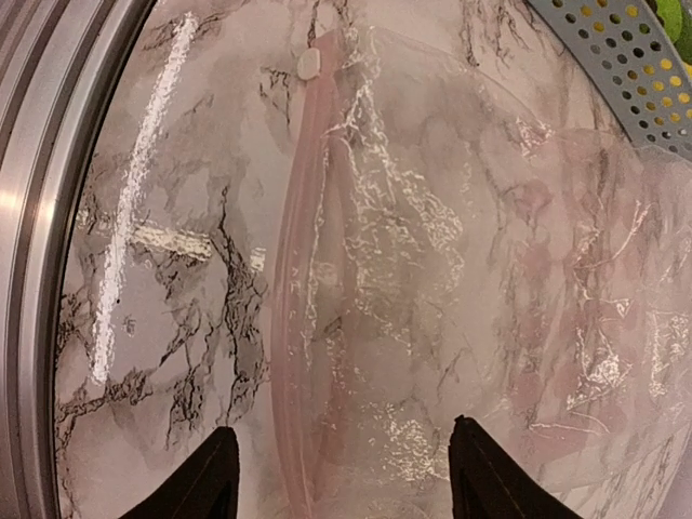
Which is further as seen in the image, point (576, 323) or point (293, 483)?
point (576, 323)

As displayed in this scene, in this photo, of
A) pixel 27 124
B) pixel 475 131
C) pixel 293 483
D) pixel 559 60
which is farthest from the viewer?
pixel 559 60

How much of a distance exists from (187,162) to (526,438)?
0.26 metres

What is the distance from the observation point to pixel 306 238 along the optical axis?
166 mm

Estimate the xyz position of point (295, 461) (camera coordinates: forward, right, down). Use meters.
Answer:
(0.166, -0.021, 0.102)

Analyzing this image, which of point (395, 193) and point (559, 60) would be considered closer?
point (395, 193)

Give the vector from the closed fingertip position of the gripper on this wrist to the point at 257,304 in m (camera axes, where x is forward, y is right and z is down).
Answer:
(0.067, -0.036, -0.031)

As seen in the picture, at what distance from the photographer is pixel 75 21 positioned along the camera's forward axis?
130mm

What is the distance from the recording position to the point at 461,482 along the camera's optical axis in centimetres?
8.3

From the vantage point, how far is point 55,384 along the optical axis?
5.25 inches

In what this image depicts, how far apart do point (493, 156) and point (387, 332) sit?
116 millimetres

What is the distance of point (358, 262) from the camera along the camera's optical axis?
17.3 cm

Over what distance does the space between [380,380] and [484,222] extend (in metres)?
0.10

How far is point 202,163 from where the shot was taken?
15.3cm

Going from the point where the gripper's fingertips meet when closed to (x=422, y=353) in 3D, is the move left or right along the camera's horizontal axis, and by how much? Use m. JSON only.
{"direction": "right", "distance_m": 0.043}

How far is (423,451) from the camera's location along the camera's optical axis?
0.611 ft

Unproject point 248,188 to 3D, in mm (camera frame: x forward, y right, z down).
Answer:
(159, -39, -30)

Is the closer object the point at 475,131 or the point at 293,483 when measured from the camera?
the point at 293,483

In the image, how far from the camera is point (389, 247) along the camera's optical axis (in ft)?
0.58

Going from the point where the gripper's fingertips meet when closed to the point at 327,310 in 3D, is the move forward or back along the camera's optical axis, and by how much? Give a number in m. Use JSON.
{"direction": "forward", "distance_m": 0.076}

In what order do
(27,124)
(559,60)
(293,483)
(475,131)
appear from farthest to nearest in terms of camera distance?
(559,60)
(475,131)
(293,483)
(27,124)

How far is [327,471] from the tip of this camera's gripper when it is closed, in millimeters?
98

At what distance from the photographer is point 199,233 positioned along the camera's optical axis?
0.15 metres

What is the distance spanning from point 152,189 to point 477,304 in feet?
0.56

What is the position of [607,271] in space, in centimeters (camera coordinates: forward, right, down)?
(22.9, 20.2, 1.2)

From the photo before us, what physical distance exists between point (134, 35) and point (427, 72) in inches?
6.06

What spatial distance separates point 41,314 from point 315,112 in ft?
0.52
